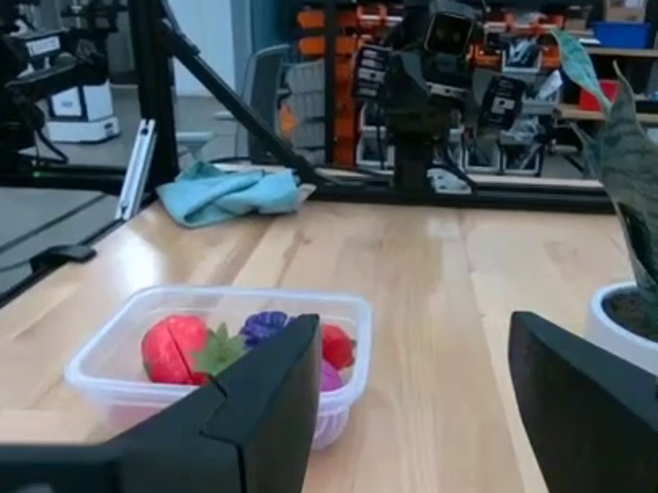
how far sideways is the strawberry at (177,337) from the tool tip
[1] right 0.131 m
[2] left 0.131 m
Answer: [2]
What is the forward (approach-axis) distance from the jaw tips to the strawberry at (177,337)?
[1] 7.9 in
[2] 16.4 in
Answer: [1]
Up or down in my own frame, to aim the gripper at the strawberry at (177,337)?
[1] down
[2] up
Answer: [1]
